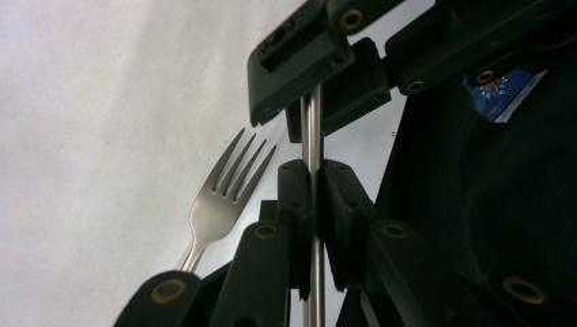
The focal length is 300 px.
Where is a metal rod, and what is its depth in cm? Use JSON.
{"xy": [310, 105], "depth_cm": 9.1}
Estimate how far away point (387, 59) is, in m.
0.106
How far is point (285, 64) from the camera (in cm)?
7.7
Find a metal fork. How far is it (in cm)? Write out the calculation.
Location: (221, 200)
Opposite edges: (200, 192), (239, 214)
Size in pixels = sqrt((239 - 200)^2 + (214 - 192)^2) = 45 px
Actual size ≈ 2.3 cm
Depth = focal length * actual size / size in pixels = 300 * 2.3 / 45 = 15.3 cm
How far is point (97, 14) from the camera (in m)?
0.135
